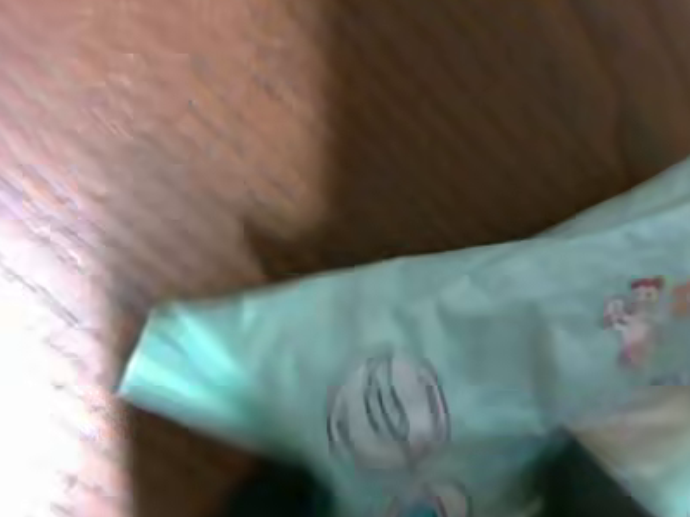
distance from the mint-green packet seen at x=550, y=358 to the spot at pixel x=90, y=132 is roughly 7.5 cm
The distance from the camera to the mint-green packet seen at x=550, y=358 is 8.5 cm.
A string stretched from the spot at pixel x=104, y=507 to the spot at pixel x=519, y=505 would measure 6.3 cm.
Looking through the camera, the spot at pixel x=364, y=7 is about 8.7 cm away.
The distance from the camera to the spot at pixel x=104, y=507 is 9.0 cm.
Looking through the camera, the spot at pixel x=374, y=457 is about 8.1 cm away.
